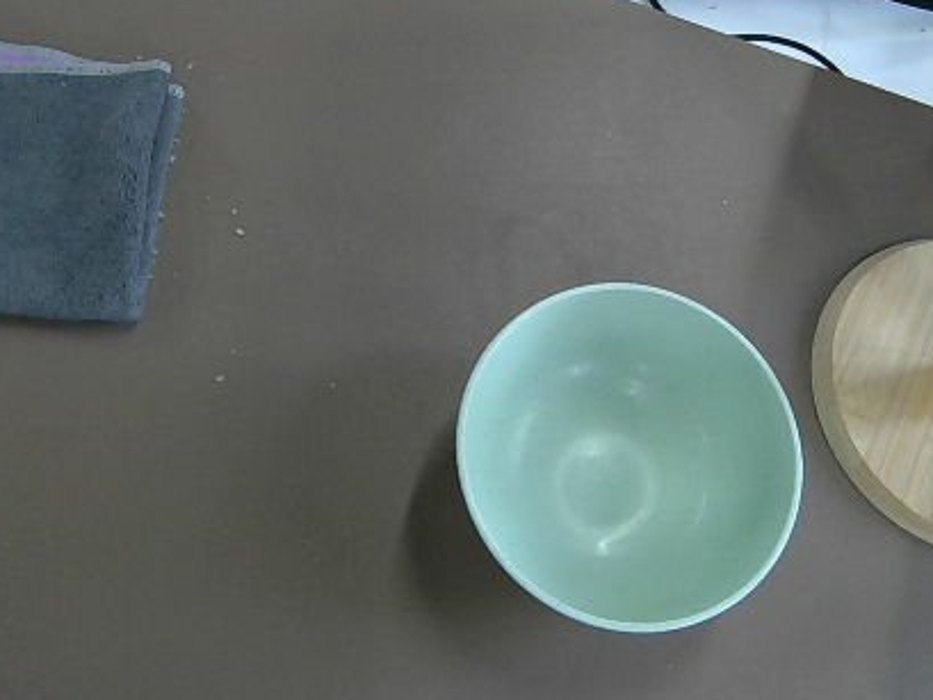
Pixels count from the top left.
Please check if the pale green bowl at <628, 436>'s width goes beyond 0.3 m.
nope
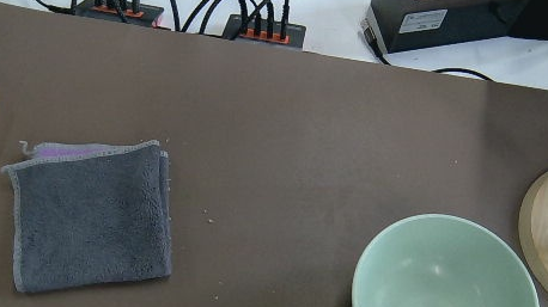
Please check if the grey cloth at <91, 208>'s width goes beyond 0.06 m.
yep
